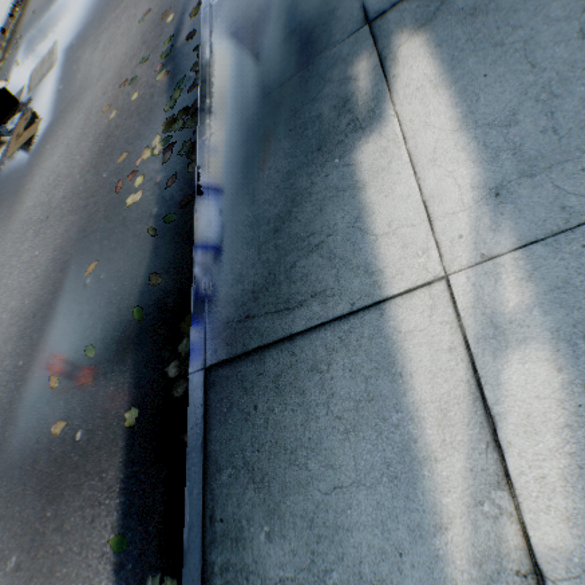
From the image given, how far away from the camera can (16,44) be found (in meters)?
10.9

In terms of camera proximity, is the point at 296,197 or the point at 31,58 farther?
the point at 31,58

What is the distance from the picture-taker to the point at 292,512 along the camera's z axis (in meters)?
1.70

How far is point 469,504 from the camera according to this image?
136 centimetres

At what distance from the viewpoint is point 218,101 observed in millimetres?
3425

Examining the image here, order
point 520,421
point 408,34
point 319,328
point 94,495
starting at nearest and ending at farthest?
point 520,421 → point 319,328 → point 408,34 → point 94,495

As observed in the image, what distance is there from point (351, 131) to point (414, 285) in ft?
3.50

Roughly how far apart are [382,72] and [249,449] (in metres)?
2.13

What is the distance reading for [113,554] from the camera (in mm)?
2454

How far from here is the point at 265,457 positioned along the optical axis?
188 centimetres

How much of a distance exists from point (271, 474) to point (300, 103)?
7.25ft

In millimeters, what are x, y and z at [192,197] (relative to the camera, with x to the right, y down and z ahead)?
(-789, -746, 3451)

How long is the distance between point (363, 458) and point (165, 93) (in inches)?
171

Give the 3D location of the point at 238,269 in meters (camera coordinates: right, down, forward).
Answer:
(-0.31, -0.13, 2.49)

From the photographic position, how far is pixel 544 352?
1407 mm

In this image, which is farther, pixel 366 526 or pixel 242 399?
pixel 242 399

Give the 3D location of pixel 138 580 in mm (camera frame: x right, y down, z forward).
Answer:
(-828, 1555, 2272)

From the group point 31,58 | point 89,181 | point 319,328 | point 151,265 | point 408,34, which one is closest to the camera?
point 319,328

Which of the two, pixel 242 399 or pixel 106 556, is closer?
pixel 242 399

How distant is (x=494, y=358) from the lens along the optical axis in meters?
1.49

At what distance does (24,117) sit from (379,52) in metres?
7.48

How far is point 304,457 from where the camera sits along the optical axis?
1769mm

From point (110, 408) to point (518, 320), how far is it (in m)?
2.68
